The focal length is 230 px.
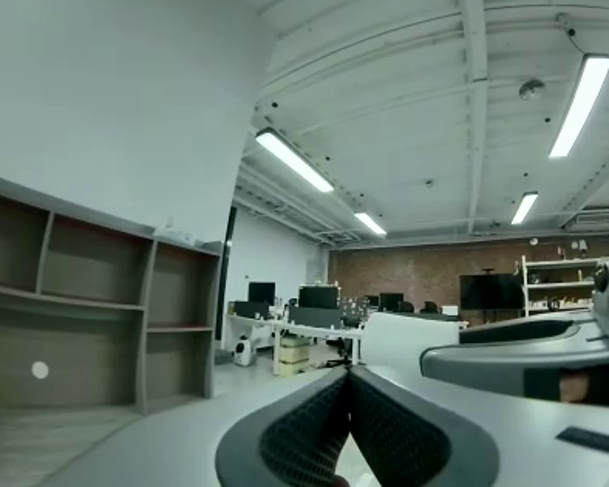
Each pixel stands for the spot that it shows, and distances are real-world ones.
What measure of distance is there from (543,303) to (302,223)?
16.930 ft

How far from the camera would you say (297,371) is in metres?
3.11

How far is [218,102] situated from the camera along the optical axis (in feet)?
3.44

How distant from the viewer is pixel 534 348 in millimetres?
69

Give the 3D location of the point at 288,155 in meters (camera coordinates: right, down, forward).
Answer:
(-0.170, -0.857, 2.219)

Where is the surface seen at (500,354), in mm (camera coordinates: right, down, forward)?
(89, 52, 79)

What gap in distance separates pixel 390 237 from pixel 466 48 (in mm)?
4159

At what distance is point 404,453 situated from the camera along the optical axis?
0.06 metres

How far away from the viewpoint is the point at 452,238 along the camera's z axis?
14.245 feet

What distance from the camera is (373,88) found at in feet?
5.85

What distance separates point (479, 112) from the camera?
1.51m

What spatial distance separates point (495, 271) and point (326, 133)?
4.23m

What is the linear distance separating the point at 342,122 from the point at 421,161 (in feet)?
3.95

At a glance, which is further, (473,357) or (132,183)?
(132,183)

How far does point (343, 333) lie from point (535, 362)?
274.5cm

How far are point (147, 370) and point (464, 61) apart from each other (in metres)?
2.63

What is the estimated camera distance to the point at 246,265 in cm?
440.9

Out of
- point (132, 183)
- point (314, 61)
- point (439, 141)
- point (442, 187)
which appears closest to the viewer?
point (132, 183)

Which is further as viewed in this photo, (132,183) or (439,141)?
(439,141)

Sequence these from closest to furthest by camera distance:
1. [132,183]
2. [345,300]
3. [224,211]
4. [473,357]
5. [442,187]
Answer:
[473,357], [132,183], [224,211], [345,300], [442,187]

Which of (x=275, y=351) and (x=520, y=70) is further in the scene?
(x=275, y=351)

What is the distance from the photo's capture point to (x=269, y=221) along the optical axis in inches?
195.42

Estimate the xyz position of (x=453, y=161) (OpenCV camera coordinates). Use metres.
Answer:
(1.884, -1.088, 2.542)
